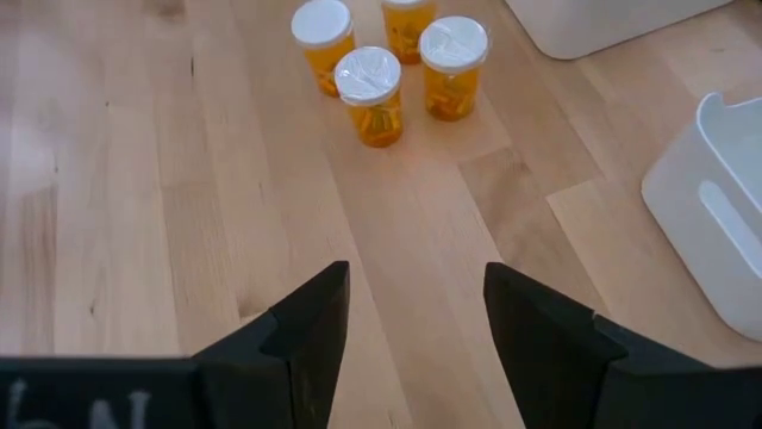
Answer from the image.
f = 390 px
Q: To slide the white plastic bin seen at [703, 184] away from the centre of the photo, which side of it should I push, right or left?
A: Left
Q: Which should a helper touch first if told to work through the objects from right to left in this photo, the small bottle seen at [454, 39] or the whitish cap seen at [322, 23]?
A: The small bottle
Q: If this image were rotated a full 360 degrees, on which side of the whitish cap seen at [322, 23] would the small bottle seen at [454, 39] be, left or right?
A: Right
